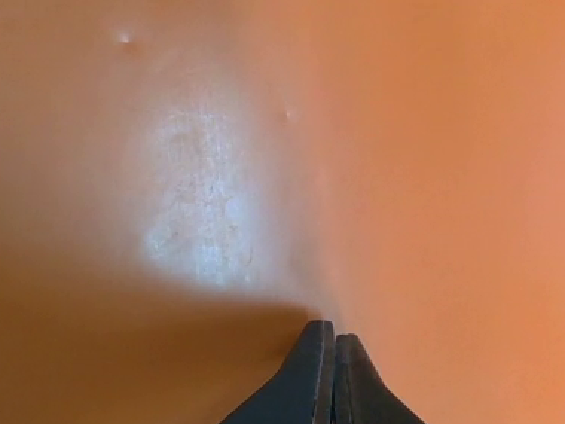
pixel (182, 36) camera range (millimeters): 134
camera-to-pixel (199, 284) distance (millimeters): 139
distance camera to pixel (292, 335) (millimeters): 149
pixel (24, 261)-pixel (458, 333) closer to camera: pixel (24, 261)
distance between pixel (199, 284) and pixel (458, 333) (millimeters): 76
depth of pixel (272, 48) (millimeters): 142
